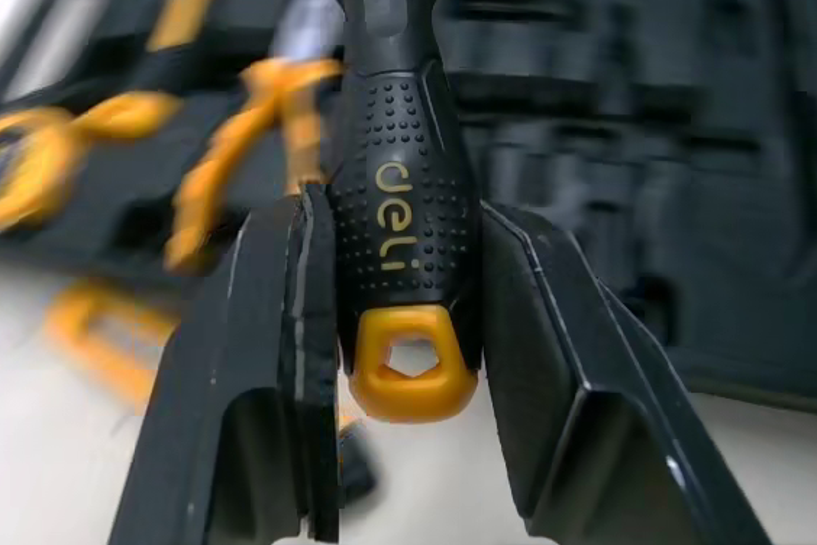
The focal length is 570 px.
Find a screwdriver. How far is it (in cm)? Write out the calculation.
Pixel: (403, 196)
Edges: (333, 165), (469, 163)
Apparent span = √((469 − 333)² + (165 − 163)²) = 136 px
Actual span ≈ 2.1 cm
Distance from the camera = focal length × actual span / apparent span = 570 × 2.1 / 136 = 8.8 cm
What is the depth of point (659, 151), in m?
0.196
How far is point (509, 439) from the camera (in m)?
0.072
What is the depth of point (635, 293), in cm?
18.5
